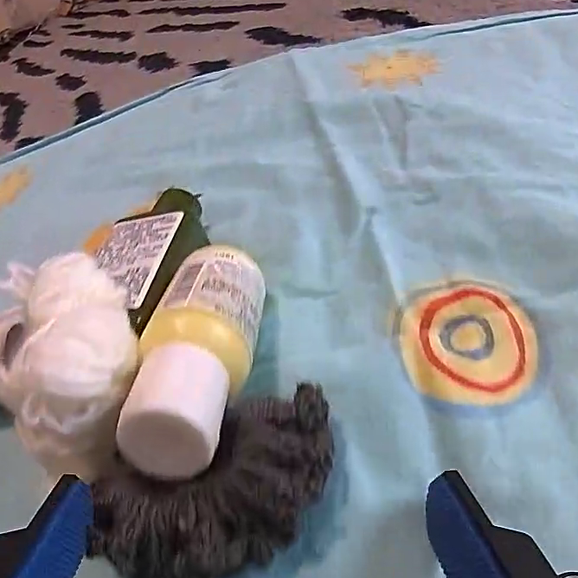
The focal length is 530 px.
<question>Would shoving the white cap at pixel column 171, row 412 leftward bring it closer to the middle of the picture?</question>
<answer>No.</answer>
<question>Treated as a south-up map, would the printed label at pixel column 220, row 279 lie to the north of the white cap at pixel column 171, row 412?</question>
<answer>No.</answer>
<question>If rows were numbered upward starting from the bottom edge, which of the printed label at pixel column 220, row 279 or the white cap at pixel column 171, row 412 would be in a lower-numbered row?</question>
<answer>The white cap.</answer>
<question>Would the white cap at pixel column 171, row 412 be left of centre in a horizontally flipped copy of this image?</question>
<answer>No.</answer>
